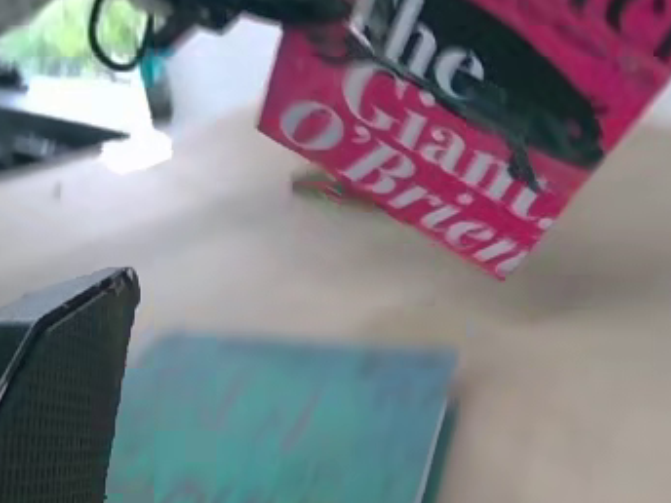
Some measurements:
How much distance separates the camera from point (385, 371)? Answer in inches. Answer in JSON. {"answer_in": 14.2}
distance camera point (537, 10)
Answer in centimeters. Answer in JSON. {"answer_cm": 30.9}
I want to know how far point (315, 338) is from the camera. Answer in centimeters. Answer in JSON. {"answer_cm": 44.0}
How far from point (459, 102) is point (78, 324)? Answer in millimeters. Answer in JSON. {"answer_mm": 292}
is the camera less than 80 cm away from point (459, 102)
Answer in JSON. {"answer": true}
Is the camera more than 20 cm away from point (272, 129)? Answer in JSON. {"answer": true}
